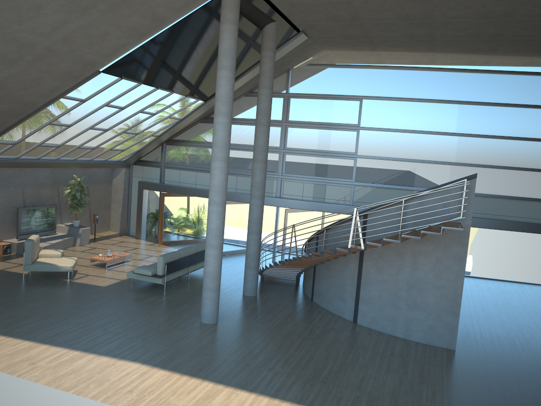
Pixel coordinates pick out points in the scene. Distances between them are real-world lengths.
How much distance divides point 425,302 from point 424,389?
233 cm

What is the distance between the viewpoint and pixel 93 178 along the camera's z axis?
18.5 meters

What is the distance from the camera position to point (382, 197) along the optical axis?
49.5ft

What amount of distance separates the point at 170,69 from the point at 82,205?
7.27 meters

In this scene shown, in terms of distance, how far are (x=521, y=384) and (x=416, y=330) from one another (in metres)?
2.17

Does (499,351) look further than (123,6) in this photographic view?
Yes

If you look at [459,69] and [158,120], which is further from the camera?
[158,120]

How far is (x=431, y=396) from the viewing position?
7653 millimetres

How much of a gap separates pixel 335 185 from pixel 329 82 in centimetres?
331

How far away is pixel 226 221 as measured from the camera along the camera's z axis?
1674 centimetres

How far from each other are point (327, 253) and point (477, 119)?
25.4ft

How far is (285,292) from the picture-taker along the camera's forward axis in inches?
507

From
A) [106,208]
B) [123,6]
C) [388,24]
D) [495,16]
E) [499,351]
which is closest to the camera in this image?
[123,6]

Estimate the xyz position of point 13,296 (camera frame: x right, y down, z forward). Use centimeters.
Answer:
(-589, 214, 1082)

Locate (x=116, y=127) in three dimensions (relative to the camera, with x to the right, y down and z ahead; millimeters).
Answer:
(-4665, -2304, 14335)

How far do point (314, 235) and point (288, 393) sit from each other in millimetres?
5258

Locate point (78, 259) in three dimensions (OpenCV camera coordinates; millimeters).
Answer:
(-5961, 1756, 14617)

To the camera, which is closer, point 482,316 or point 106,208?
point 482,316

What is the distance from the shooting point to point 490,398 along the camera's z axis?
7.74 metres

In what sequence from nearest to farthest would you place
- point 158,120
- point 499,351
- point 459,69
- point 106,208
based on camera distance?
point 499,351 → point 459,69 → point 158,120 → point 106,208

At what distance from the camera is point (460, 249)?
31.2 ft

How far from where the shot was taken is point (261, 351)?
29.1ft

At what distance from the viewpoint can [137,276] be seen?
1223 cm
